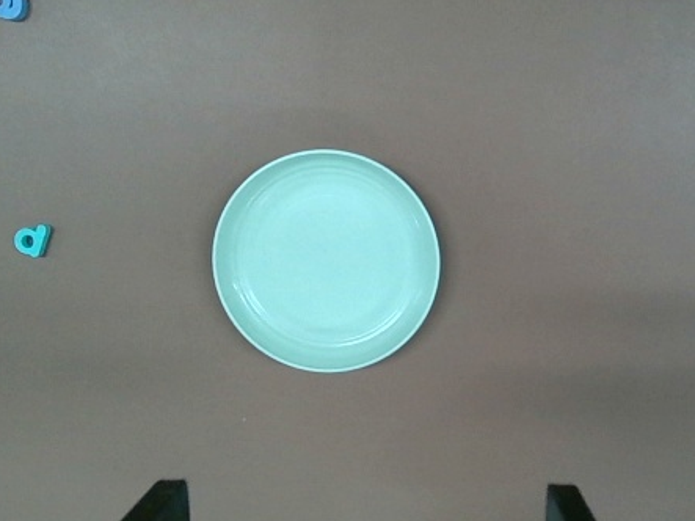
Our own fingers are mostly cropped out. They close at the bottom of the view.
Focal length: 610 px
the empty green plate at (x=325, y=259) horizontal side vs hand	Left.
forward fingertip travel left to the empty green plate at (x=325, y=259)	0.396 m.
